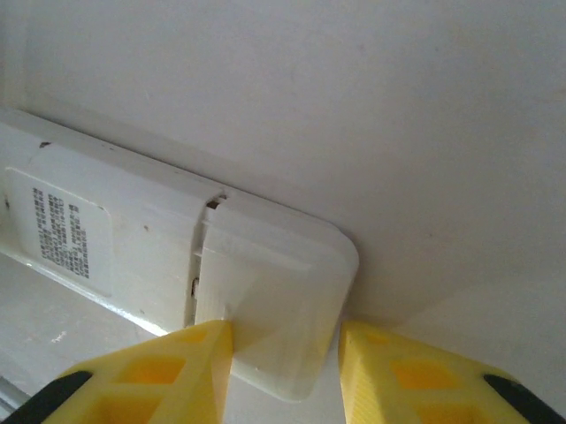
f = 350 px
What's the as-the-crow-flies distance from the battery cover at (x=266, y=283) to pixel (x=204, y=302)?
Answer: 1.9 cm
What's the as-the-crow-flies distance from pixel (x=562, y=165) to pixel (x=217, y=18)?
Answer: 7.8 cm
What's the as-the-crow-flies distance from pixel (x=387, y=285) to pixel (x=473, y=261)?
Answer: 2.0 cm
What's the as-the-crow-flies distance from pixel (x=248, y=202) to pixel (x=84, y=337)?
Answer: 11.8 cm
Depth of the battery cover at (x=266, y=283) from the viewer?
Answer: 8.2 cm
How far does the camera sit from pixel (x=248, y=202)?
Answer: 8.8 cm
